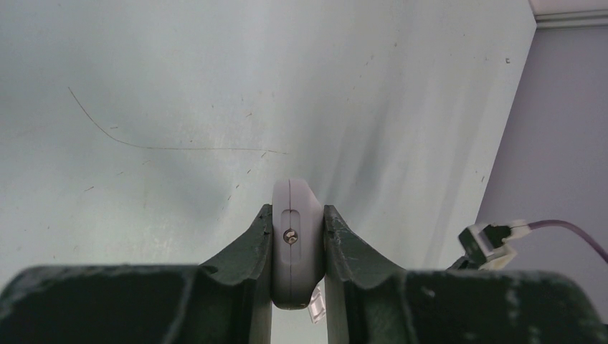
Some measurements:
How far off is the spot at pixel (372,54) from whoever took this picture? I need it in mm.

336 millimeters

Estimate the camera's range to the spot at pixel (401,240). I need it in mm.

513 millimeters

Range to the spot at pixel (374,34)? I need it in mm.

330 millimeters

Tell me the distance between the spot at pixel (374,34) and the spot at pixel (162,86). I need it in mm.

232 millimeters

